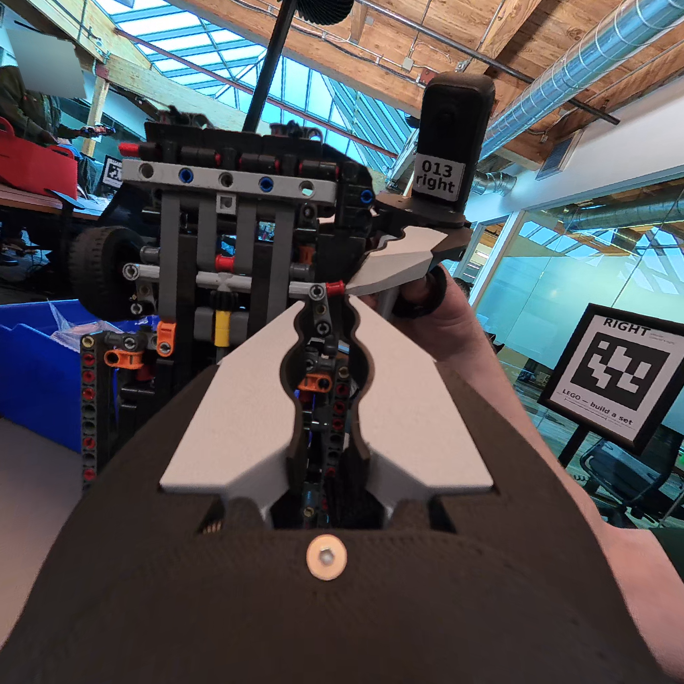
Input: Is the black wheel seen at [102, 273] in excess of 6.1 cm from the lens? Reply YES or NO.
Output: YES.
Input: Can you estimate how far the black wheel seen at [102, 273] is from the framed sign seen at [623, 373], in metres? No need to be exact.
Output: 1.06 m.
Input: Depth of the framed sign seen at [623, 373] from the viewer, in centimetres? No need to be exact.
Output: 83 cm.
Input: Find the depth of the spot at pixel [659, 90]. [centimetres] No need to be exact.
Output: 251 cm.
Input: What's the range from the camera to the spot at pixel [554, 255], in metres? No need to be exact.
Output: 3.28 m.
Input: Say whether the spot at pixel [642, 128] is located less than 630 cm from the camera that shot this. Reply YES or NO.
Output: YES.
